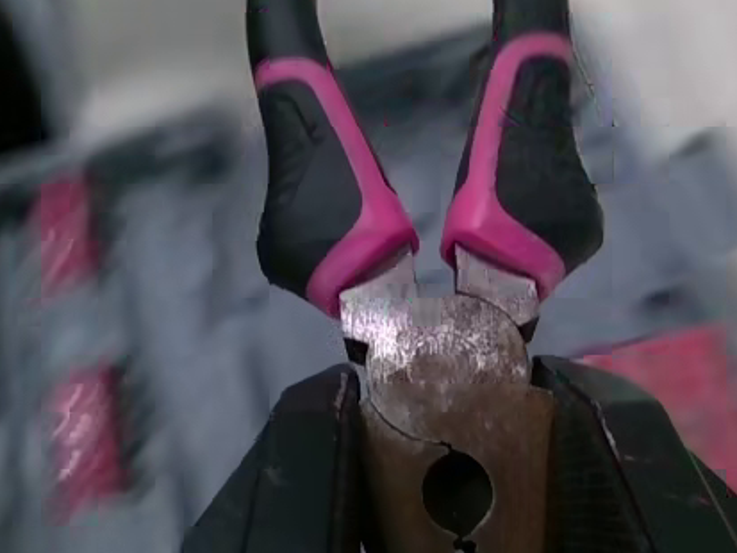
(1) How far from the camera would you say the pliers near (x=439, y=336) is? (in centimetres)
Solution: 8.7
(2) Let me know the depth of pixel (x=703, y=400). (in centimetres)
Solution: 19.6
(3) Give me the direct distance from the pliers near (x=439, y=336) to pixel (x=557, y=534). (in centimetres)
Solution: 2.7
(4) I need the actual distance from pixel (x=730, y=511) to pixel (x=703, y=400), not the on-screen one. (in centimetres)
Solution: 15.0
